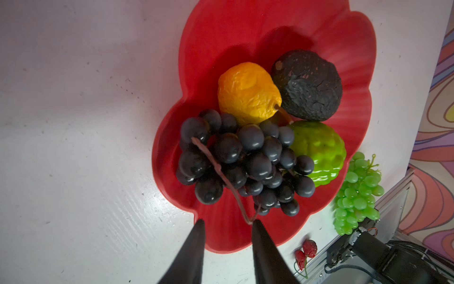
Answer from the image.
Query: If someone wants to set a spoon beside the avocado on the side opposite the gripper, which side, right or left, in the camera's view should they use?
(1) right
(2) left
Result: 1
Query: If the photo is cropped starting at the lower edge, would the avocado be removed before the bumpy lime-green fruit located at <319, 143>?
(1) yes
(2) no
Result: 2
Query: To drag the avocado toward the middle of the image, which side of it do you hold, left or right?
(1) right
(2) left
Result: 2
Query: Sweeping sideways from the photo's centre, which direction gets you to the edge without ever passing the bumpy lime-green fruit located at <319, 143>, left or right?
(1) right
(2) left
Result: 2
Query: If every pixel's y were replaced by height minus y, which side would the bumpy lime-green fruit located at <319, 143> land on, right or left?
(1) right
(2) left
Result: 1
